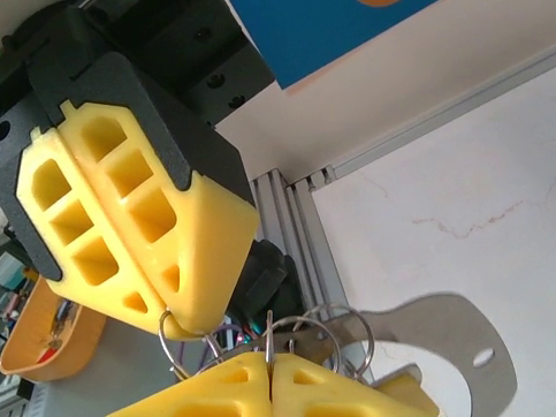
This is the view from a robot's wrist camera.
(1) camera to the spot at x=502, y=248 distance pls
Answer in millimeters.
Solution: approx. 503 mm
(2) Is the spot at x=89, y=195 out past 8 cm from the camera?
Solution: yep
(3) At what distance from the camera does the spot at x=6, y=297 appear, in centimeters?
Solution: approx. 272 cm
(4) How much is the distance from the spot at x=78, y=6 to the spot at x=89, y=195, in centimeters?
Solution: approx. 5 cm
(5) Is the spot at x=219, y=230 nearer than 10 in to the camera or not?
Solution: yep
